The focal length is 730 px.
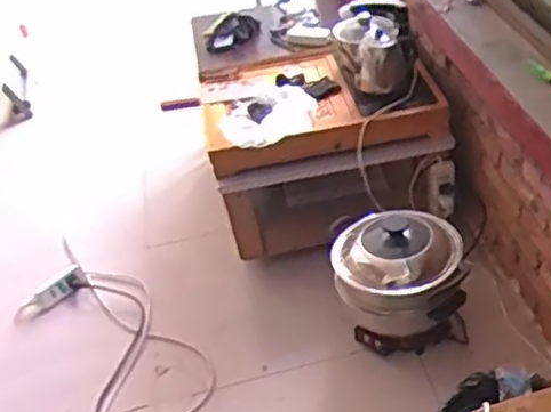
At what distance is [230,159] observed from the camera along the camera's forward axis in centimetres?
173.2

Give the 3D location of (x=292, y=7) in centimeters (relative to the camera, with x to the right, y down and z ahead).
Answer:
(5.9, -57.2, 220.4)

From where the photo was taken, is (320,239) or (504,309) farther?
(320,239)

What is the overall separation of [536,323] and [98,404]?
100.5 cm

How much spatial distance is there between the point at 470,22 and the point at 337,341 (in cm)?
76.5

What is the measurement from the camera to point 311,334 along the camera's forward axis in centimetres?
169.6

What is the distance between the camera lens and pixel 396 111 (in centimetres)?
170.1

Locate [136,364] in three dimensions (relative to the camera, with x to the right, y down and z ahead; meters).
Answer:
(-0.316, 0.373, 1.734)

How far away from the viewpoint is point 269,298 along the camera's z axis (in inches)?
72.33

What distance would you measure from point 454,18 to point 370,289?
2.003 feet

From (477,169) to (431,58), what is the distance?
33.1 cm

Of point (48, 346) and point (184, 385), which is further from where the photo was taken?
point (48, 346)

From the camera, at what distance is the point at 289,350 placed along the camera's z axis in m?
1.678

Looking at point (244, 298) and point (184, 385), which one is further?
point (244, 298)

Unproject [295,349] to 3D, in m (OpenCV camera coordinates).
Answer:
(0.047, 0.334, 1.671)

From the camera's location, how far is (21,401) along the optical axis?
181.1cm

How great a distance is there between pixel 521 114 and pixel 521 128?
2.4cm

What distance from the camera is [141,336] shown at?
1.813 meters

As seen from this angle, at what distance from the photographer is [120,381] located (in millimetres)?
1712

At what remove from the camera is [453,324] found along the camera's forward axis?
60.37 inches

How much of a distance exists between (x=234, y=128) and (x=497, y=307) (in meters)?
0.765
